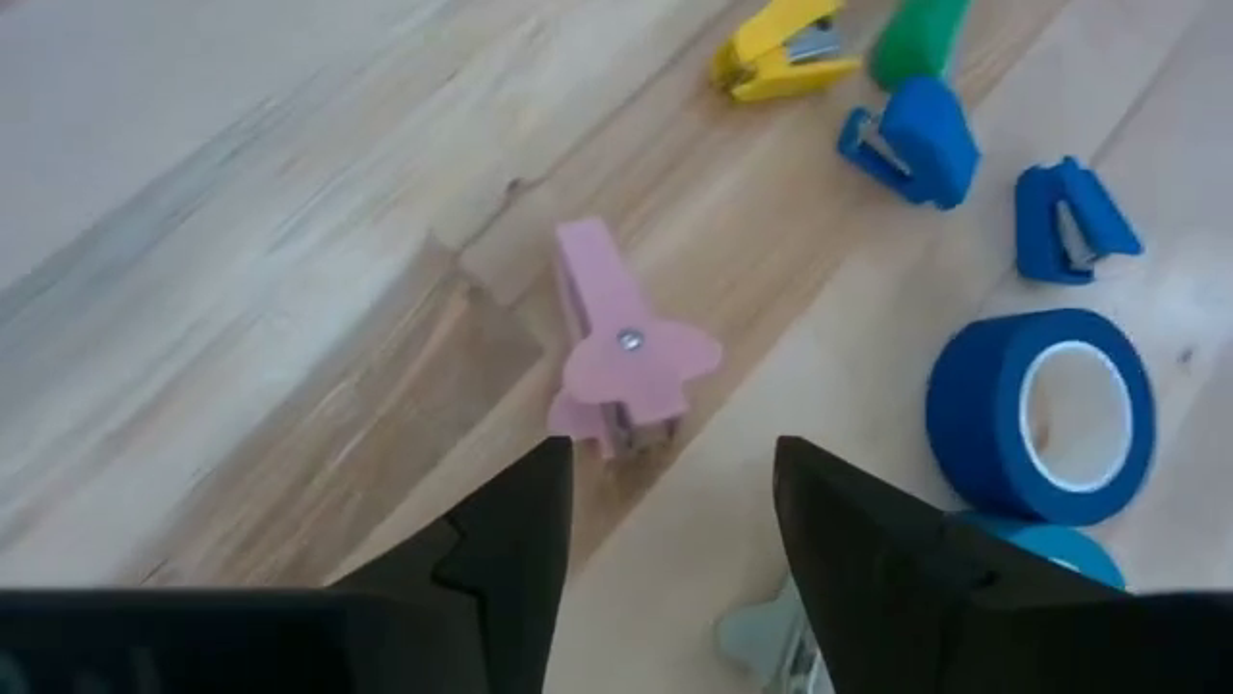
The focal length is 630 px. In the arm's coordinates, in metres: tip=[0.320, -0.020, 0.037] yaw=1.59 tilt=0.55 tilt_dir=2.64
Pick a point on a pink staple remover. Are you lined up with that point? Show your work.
Pink staple remover: at (621, 367)
Where the gripper would land: (599, 451)
Error right in the picture ≈ -0.005 m (measured parallel to the ground, though from here the point appears right of the landing spot)
Error up in the picture ≈ 0.018 m
Picture right, in the arm's axes = (cos(yaw), sin(yaw)) = (cos(1.59), sin(1.59)) = (-0.019, 1.000)
Picture up, in the arm's axes = (-sin(yaw), cos(yaw)) = (-1.000, -0.019)
Move = error right × picture right + error up × picture up = -0.005 × (-0.019, 1.000) + 0.018 × (-1.000, -0.019) = (-0.018, -0.005) m
Target = tip + move = (0.320, -0.020) + (-0.018, -0.005) = (0.302, -0.025) m
Distance to move = √((-0.018)² + (-0.005)²) = 0.019 m
Lined up (within 0.02 m)? 0.019 < 0.02, so yes
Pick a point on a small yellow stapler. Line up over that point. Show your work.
Small yellow stapler: at (785, 47)
Where the gripper would land: (599, 451)
Error right in the picture ≈ 0.046 m
Error up in the picture ≈ 0.108 m
Picture right, in the arm's axes = (cos(yaw), sin(yaw)) = (cos(1.59), sin(1.59)) = (-0.019, 1.000)
Picture up, in the arm's axes = (-sin(yaw), cos(yaw)) = (-1.000, -0.019)
Move = error right × picture right + error up × picture up = 0.046 × (-0.019, 1.000) + 0.108 × (-1.000, -0.019) = (-0.109, 0.044) m
Target = tip + move = (0.320, -0.020) + (-0.109, 0.044) = (0.211, 0.024) m
Distance to move = √((-0.109)² + 0.044²) = 0.118 m
Already lined up (within 0.02 m)? 0.118 ≥ 0.02, so no
